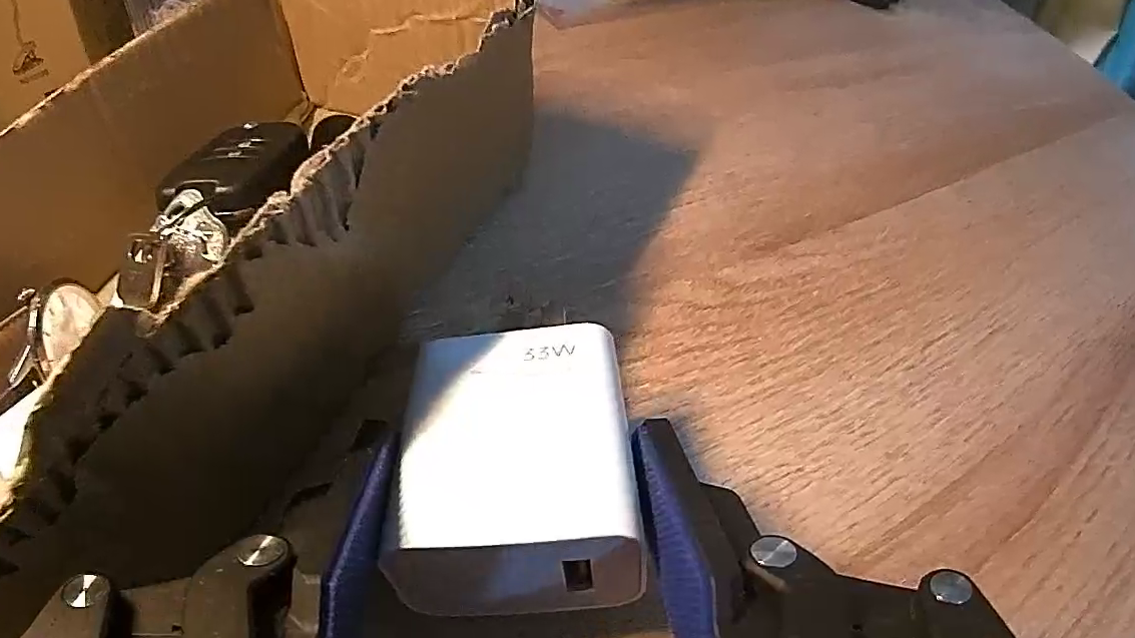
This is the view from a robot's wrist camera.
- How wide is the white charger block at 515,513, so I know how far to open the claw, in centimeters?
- 4.2 cm
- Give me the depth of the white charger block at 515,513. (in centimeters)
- 9.8 cm
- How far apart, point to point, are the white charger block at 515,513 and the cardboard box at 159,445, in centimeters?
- 6.2 cm
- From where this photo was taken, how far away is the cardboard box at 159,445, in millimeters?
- 91 mm
